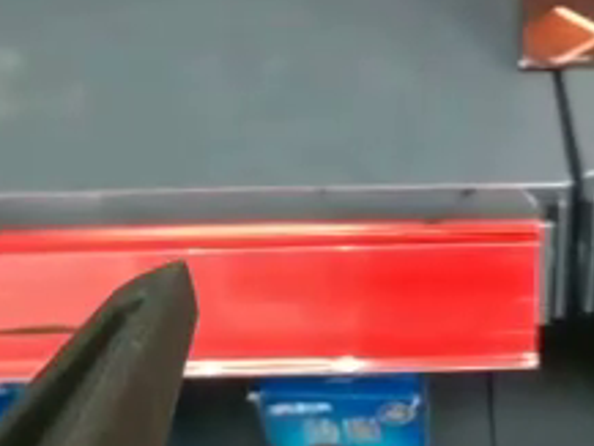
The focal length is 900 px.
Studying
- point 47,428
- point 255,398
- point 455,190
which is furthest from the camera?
point 255,398

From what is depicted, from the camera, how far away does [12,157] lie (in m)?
0.255

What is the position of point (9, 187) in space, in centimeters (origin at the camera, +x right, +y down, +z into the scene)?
(-7.0, -0.8, 24.5)

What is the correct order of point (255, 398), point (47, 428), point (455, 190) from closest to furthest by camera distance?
point (47, 428) → point (455, 190) → point (255, 398)

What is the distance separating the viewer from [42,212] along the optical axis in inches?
9.49

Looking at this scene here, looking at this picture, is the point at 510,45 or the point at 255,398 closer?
the point at 510,45

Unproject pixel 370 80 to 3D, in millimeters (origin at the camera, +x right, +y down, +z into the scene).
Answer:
(22, -40, 261)

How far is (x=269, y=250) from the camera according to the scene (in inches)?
8.97

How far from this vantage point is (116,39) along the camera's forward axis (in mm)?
289

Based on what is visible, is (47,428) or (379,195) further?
(379,195)

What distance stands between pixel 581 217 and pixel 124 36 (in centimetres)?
14.9

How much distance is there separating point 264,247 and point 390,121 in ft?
0.166

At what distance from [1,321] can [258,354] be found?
65 mm

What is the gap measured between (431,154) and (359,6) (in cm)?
7.4

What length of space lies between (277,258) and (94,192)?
49 mm

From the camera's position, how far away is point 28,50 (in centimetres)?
29.0

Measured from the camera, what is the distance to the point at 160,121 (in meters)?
0.258

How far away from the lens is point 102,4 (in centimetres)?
30.5

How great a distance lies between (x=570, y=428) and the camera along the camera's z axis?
60.7 cm

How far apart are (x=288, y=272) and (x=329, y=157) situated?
0.033 metres

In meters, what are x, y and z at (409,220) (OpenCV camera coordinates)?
(0.029, -0.001, 0.226)

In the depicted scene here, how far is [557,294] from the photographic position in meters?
0.229
